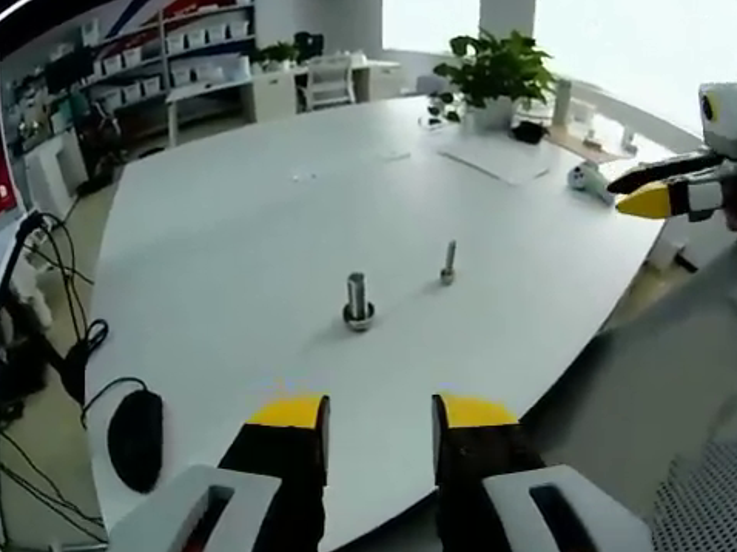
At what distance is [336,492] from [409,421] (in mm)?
96

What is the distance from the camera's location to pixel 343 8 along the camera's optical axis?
367.3cm

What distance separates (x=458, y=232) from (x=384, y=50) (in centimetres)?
422.0

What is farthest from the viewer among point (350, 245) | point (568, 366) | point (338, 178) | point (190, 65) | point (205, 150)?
point (190, 65)

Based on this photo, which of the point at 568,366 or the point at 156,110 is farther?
the point at 156,110

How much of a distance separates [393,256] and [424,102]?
1.113 metres

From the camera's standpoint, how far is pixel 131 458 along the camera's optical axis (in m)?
0.211

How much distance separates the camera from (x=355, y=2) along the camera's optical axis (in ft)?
11.325

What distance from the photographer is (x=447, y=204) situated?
23.06 inches

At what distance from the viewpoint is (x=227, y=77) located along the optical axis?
2.823 meters

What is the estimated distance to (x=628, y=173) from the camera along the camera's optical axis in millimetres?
226

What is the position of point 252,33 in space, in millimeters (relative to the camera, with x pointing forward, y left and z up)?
(3403, 1662, 3354)

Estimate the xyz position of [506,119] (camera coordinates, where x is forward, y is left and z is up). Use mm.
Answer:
(976, -488, 543)

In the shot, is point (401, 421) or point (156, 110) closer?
point (401, 421)

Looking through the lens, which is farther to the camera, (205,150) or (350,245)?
(205,150)

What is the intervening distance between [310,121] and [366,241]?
776mm

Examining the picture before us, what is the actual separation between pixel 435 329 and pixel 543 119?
4.187 ft

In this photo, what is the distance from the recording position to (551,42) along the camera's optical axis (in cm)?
184.0

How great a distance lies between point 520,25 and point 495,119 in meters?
2.217

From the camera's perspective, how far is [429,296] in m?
0.410

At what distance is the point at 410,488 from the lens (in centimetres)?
23.7

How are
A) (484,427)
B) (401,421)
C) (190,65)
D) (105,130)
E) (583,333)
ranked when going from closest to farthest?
(484,427) < (401,421) < (583,333) < (105,130) < (190,65)

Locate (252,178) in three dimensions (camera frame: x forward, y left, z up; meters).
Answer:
(0.698, 0.272, 0.223)
